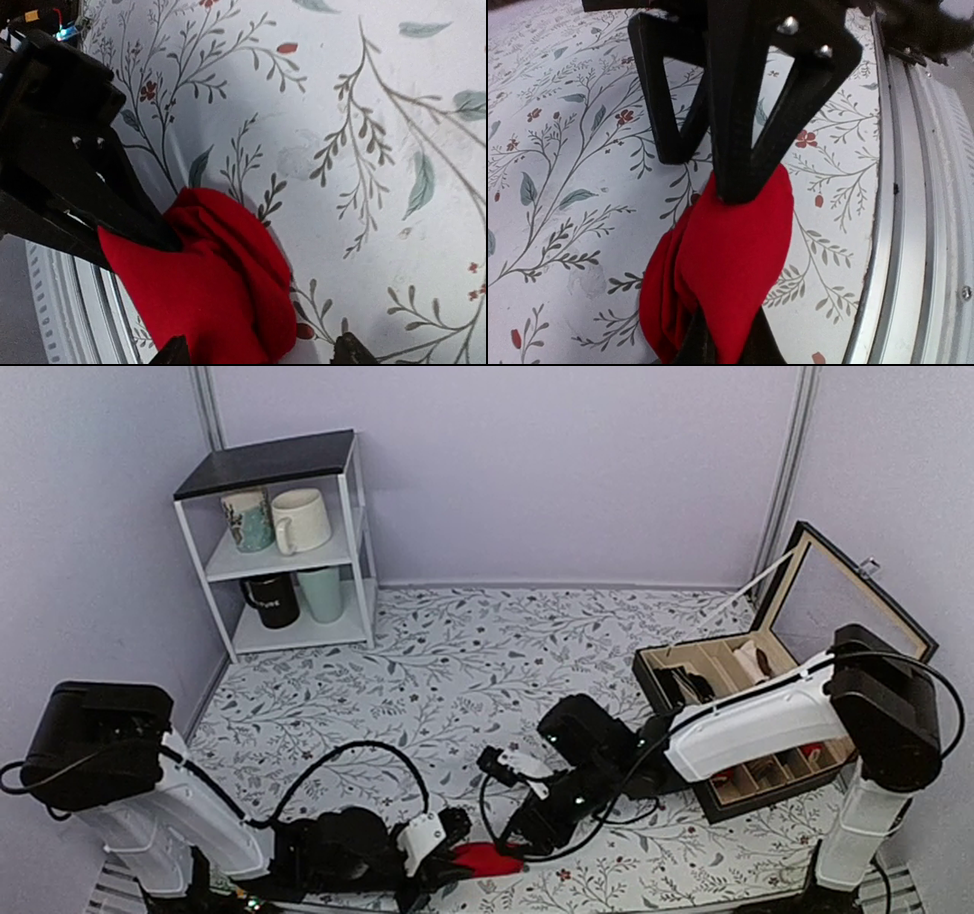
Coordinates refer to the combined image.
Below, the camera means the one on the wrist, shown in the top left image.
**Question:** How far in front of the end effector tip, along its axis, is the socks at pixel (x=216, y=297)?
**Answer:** 17 millimeters

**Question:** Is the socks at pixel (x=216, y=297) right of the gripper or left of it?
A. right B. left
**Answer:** B.

